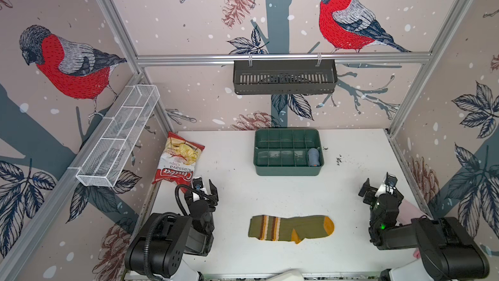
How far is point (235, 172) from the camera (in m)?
1.074
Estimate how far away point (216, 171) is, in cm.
107.7
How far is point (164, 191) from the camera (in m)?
1.006
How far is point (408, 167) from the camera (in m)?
1.135
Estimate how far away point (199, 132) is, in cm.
123.1
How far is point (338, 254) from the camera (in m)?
0.846
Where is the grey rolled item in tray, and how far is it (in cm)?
(313, 155), 104.4 cm
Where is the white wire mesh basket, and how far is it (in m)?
(141, 99), 0.934 m
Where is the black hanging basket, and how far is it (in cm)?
(251, 76), 95.3 cm
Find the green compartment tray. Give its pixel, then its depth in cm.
(278, 152), 110.8 cm
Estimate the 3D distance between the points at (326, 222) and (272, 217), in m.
0.211
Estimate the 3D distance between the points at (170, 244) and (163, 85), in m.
0.812
